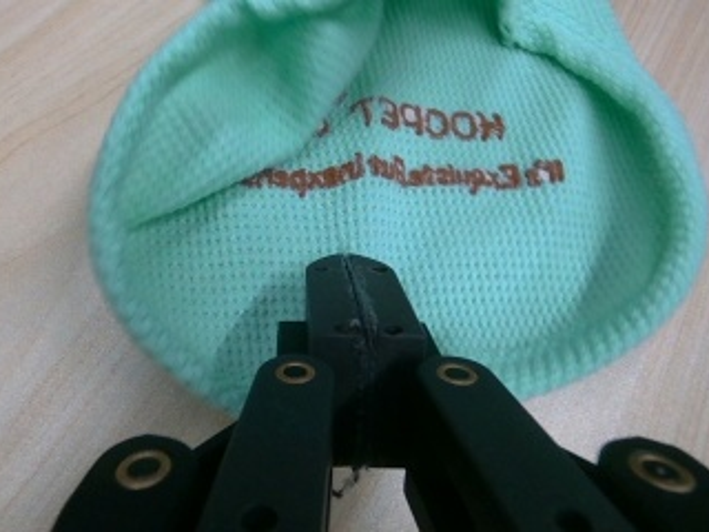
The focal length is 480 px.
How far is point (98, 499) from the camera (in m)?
0.052
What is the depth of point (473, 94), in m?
0.120
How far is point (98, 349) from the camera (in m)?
0.107
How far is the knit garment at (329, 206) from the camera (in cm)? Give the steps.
Physical size: about 13.6 cm
Edge pixels: (91, 206), (705, 206)
Size in the image = 705 - 91 = 614 px
Depth = focal length * physical size / size in the image = 480 * 13.6 / 614 = 10.6 cm
